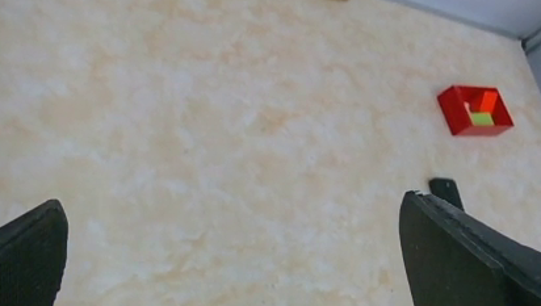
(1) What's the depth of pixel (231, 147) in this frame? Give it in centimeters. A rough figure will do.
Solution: about 59 centimeters
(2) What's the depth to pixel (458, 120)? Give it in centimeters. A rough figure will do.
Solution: about 78 centimeters
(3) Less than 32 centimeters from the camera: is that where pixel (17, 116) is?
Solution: no
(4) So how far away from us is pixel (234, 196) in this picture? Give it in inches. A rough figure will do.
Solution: about 22 inches
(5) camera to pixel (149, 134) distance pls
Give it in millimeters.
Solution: about 550 millimeters
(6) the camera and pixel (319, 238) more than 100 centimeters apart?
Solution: no
